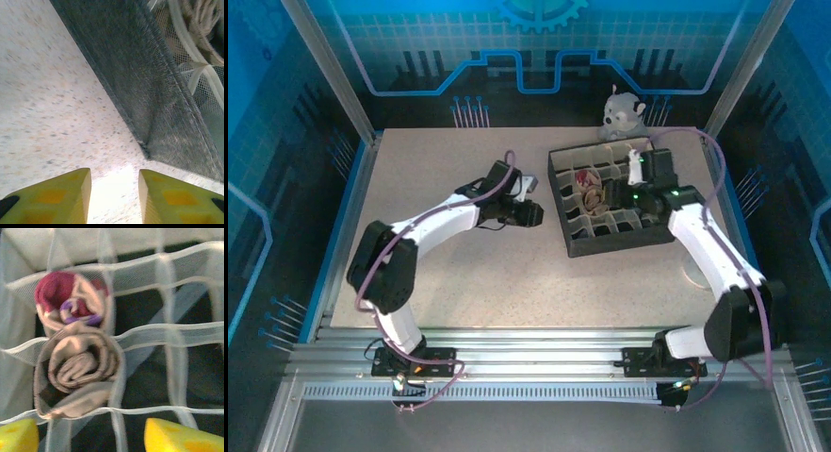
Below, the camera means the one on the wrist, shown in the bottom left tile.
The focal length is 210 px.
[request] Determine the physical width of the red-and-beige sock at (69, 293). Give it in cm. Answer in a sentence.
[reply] The physical width of the red-and-beige sock at (69, 293) comes out to 7.1cm.
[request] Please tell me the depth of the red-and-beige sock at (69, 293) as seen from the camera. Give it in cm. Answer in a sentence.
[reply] The range from the camera to the red-and-beige sock at (69, 293) is 22.4cm.
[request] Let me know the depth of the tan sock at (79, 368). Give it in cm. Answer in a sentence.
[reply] From the lens, the tan sock at (79, 368) is about 20.4cm away.
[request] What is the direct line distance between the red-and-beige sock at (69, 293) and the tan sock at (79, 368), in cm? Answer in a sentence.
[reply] The tan sock at (79, 368) lies at a distance from the red-and-beige sock at (69, 293) of about 8.2cm.
